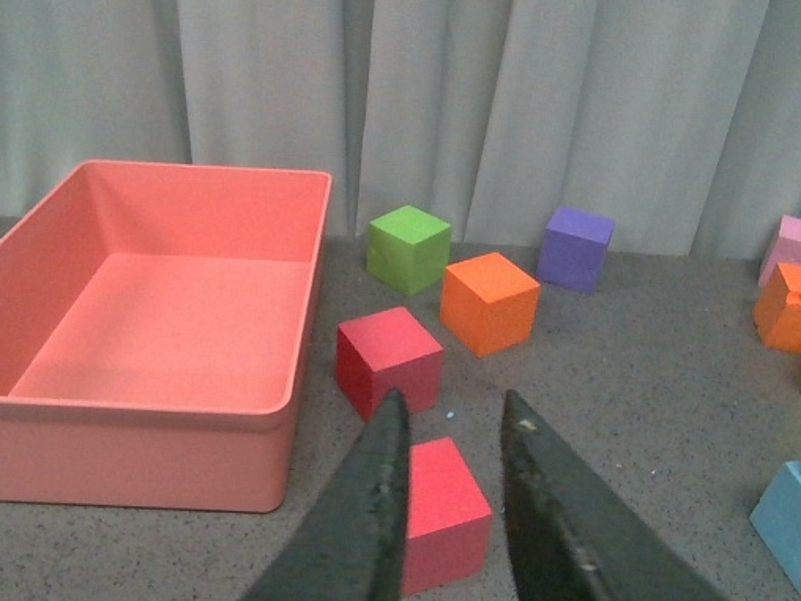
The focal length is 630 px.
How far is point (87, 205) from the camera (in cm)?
62.1
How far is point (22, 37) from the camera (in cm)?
64.7
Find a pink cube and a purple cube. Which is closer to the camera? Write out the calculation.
Pink cube: at (448, 507), depth ≈ 35.6 cm
Purple cube: at (574, 245), depth ≈ 64.1 cm
Depths: 35.6 < 64.1
Closer: pink cube
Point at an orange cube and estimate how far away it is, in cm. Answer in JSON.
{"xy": [491, 297], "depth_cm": 53.7}
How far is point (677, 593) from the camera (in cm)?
6.1
